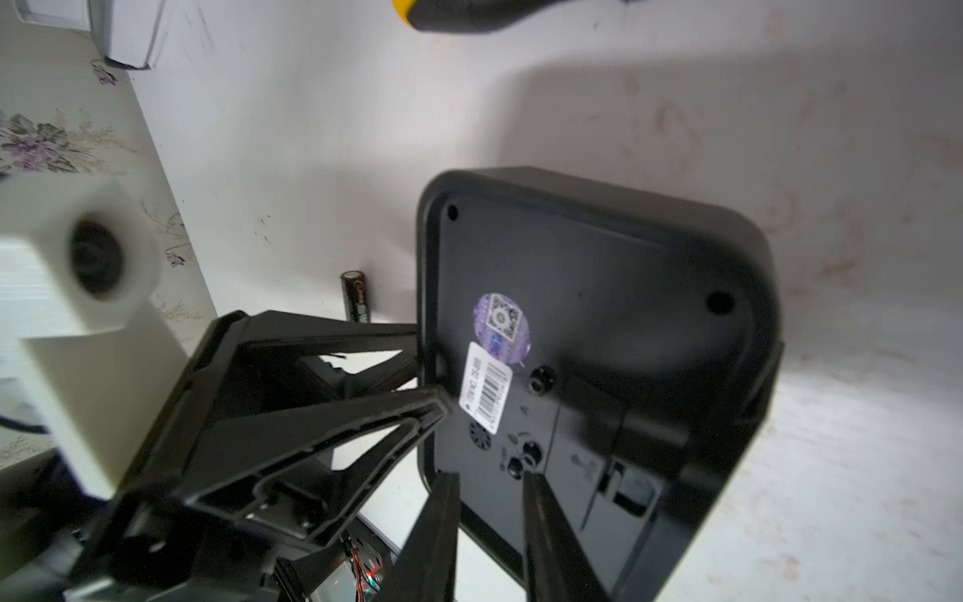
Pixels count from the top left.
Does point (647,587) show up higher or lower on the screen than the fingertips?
In the image, point (647,587) appears lower than the fingertips.
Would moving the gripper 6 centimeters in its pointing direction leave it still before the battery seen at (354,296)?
Yes
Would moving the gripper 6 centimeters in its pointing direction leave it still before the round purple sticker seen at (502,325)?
No
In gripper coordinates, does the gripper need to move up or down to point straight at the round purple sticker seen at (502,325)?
Shift up.
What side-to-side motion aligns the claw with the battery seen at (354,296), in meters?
It's 0.084 meters to the left.
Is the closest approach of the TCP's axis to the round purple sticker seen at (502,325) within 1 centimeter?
No
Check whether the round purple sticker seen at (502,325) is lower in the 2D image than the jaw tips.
No.
